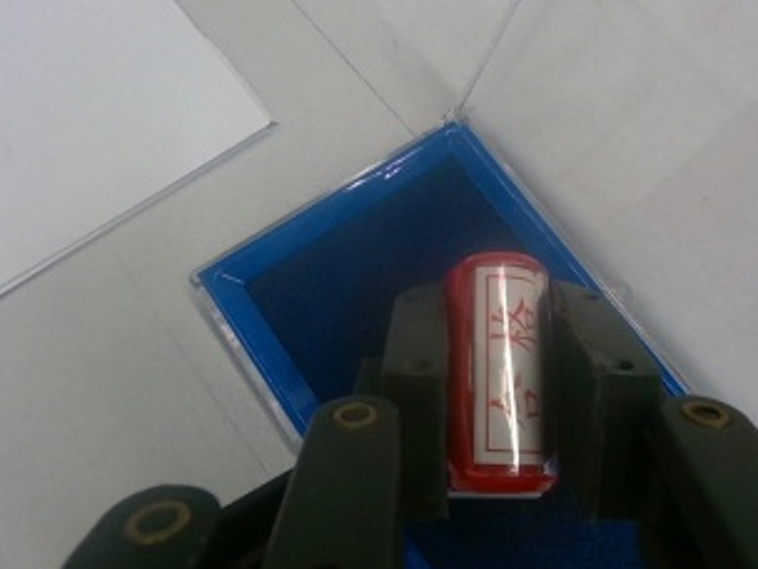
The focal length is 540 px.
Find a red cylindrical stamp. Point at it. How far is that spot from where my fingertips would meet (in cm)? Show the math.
Where the fingertips would meet: at (490, 330), depth: about 11.2 cm
Red cylindrical stamp: at (497, 280), depth: about 10.1 cm
Forward = object depth - fingertip depth = 10.1 - 11.2 = -1.1 cm
Right of the fingertips: about 0.0 cm
Down from the fingertips: about -1.0 cm
Distance = sqrt(forward^2 + right^2 + down^2) = sqrt((-1.1)^2 + 0.0^2 + (-1.0)^2) = 1.5 cm
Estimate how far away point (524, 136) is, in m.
0.173
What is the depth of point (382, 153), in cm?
16.7
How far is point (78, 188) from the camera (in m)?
0.155
